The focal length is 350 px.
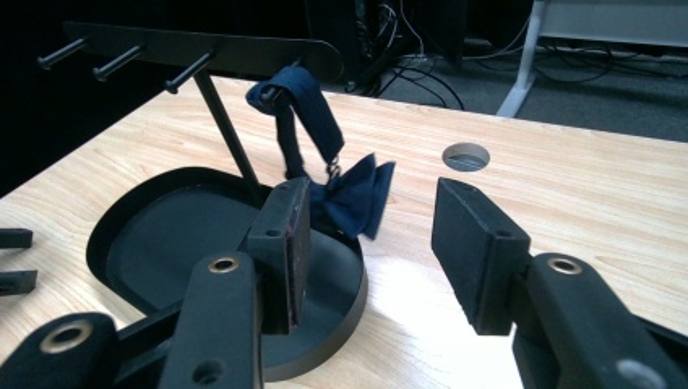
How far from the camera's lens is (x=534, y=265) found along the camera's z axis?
0.07 m

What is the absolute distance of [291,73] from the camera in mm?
189

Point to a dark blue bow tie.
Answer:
(357, 195)

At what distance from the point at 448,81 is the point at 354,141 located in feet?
4.63

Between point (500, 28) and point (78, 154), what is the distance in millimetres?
1803

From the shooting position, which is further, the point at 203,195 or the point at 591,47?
the point at 591,47

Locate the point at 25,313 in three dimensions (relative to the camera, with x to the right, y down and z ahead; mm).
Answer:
(-305, 115, 336)

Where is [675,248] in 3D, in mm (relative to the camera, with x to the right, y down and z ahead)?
(259, 43, 273)

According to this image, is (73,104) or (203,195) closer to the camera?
(203,195)

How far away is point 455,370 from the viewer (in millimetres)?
238

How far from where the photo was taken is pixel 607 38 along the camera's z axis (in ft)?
4.19

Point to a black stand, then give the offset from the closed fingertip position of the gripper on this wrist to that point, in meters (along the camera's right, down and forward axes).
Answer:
(202,51), offset (-0.102, -0.101, 0.119)

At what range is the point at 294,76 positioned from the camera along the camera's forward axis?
0.617 feet

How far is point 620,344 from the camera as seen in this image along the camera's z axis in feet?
0.16

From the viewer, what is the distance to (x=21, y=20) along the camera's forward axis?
73.0cm

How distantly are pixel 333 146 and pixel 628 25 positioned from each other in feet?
5.02

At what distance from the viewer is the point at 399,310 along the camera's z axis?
27.4 cm

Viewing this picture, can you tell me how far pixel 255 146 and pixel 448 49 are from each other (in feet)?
4.46
